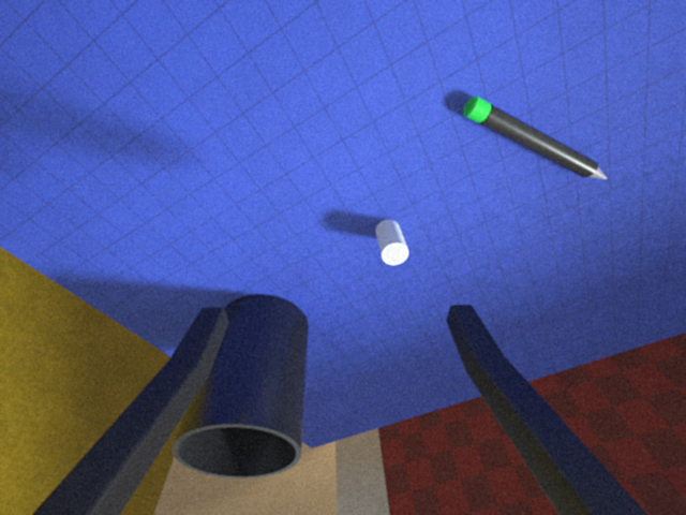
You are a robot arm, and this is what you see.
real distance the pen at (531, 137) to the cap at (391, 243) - 9.2 cm
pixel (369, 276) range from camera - 22.7 cm
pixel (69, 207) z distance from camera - 18.4 cm
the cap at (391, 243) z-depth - 17.8 cm
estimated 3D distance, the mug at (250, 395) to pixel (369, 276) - 11.1 cm
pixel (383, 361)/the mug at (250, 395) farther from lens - Pixel (383, 361)
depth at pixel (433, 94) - 15.7 cm
